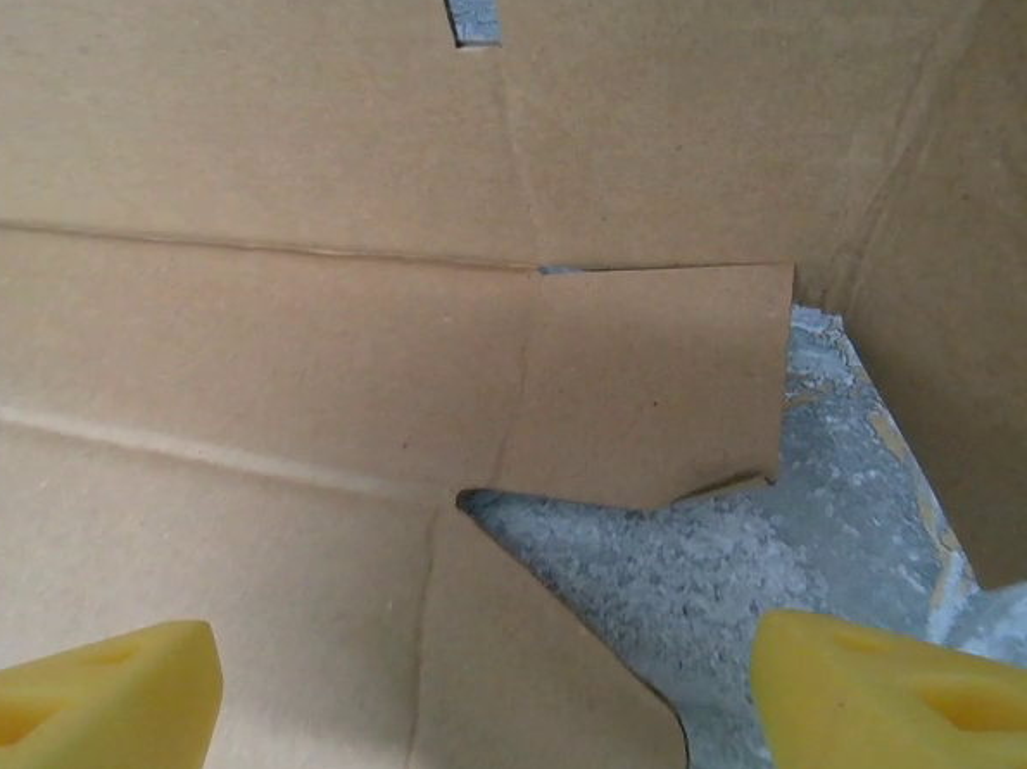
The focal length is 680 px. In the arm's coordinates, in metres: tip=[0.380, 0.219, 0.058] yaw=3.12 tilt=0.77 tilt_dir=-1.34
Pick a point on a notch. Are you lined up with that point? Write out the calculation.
Notch: at (615, 549)
Spot straight below the gripper: (530, 636)
Error right in the picture ≈ 0.018 m
Error up in the picture ≈ 0.016 m
Picture right, in the arm's axes = (cos(yaw), sin(yaw)) = (cos(3.12), sin(3.12)) = (-1.000, 0.022)
Picture up, in the arm's axes = (-sin(yaw), cos(yaw)) = (-0.022, -1.000)
Move = error right × picture right + error up × picture up = 0.018 × (-1.000, 0.022) + 0.016 × (-0.022, -1.000) = (-0.018, -0.016) m
New position = tip + move = (0.380, 0.219) + (-0.018, -0.016) = (0.362, 0.203) m
Length of the move = √((-0.018)² + (-0.016)²) = 0.024 m
Lined up (within 0.02 m)? 0.024 ≥ 0.02, so no
